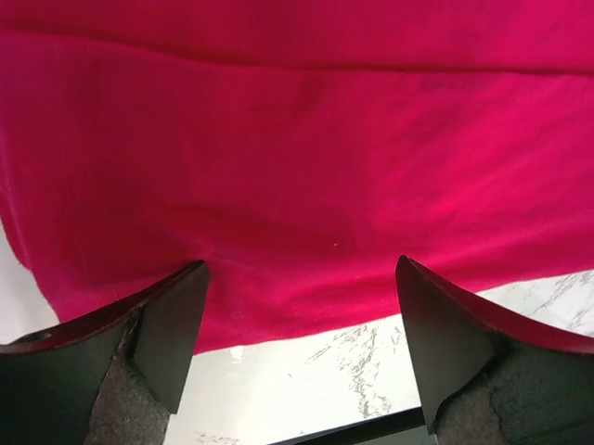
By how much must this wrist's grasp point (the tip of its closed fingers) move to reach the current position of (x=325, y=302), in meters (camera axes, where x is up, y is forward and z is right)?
(-0.021, 0.035, 0.013)

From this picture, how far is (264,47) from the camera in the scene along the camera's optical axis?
11.7cm

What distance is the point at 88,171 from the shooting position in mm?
119

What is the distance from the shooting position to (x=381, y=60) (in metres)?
0.132

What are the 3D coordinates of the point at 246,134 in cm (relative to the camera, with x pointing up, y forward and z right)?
(3.2, 13.0, -2.0)

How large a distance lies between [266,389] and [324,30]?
0.640ft

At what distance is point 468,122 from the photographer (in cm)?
15.6

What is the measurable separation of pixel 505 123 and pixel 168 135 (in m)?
0.144

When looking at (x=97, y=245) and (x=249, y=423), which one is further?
(x=249, y=423)

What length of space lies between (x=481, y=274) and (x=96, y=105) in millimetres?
205

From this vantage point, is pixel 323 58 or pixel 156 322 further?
pixel 323 58

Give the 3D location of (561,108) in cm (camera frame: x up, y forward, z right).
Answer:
(5.4, 16.8, 12.1)

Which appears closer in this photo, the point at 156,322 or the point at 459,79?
the point at 156,322

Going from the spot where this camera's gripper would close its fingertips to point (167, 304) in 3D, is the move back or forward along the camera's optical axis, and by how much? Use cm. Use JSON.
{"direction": "back", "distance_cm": 4.2}

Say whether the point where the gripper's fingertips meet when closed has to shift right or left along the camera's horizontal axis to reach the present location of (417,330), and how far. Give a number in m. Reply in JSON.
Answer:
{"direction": "right", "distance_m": 0.040}

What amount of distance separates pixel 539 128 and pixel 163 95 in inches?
6.55

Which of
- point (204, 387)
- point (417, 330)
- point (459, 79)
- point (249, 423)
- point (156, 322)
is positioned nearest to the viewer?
point (156, 322)

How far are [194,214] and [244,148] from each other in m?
0.031

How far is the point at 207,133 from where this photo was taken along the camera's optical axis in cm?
12.5

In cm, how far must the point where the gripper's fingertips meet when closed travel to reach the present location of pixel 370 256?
4.4

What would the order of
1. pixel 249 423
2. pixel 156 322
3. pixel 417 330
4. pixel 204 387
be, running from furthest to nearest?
pixel 249 423, pixel 204 387, pixel 417 330, pixel 156 322

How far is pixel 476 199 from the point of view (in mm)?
181

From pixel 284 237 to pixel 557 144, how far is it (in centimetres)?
14.4

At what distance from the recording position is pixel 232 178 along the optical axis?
137mm

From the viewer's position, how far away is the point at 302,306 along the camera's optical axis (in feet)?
0.594

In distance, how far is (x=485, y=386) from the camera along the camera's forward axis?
0.076 metres

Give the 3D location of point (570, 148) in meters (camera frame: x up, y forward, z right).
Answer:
(0.038, 0.183, 0.136)
